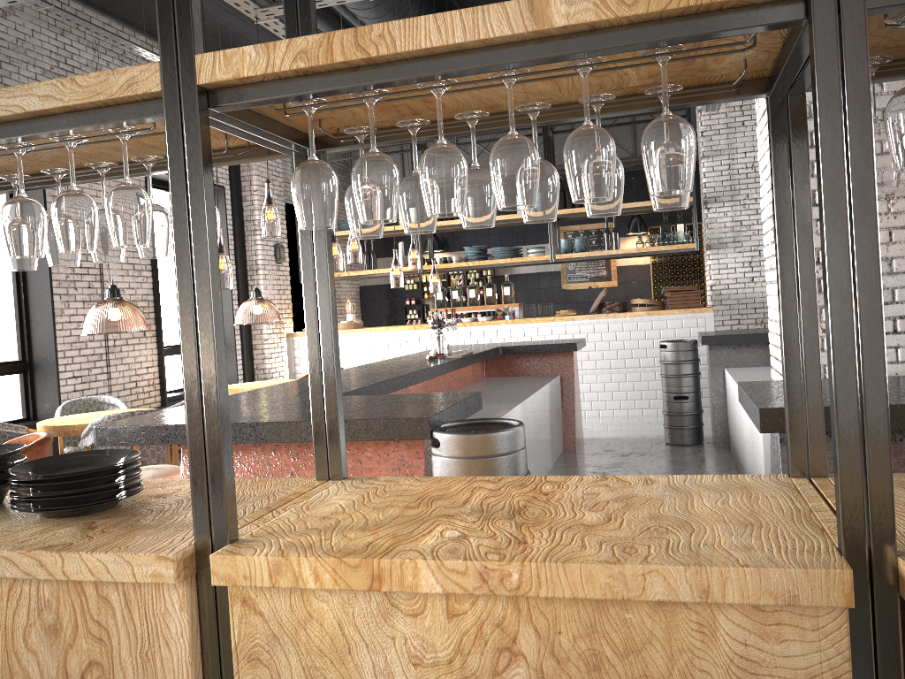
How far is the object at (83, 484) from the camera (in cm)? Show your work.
Endpoints: (14, 491), (140, 471)
Real span ≈ 32.9 cm
Span in the image = √((140 - 14)² + (491 - 471)²) = 128 px
Focal length ≈ 780 px
Depth = focal length × real span / span in the image = 780 × 32.9 / 128 = 200.5 cm
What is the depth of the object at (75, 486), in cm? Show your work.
Endpoints: (11, 492), (140, 479)
Real span ≈ 33.3 cm
Span in the image = √((140 - 11)² + (492 - 479)²) = 130 px
Depth = focal length × real span / span in the image = 780 × 33.3 / 130 = 199.8 cm
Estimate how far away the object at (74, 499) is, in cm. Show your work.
Endpoints: (9, 507), (140, 491)
Real span ≈ 34.0 cm
Span in the image = √((140 - 9)² + (507 - 491)²) = 132 px
Depth = focal length × real span / span in the image = 780 × 34.0 / 132 = 200.9 cm
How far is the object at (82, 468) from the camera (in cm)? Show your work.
Endpoints: (9, 474), (140, 458)
Real span ≈ 33.8 cm
Span in the image = √((140 - 9)² + (474 - 458)²) = 132 px
Depth = focal length × real span / span in the image = 780 × 33.8 / 132 = 199.7 cm
